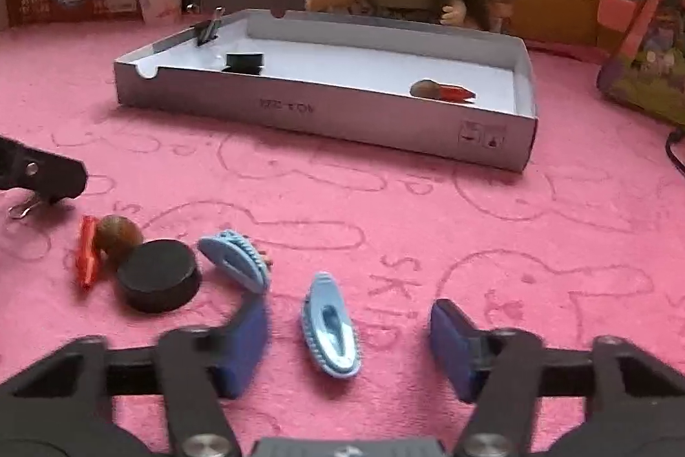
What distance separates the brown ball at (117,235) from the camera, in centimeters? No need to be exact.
19cm, roughly.

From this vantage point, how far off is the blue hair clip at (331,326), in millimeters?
The camera is 158mm from the blue hair clip at (331,326).

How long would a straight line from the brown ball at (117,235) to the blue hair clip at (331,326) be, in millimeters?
roughly 99mm

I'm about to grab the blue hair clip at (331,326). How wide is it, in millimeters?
17mm wide.

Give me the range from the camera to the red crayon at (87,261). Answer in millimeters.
I'd estimate 178mm.

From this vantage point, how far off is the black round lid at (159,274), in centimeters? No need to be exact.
I'd estimate 18cm.

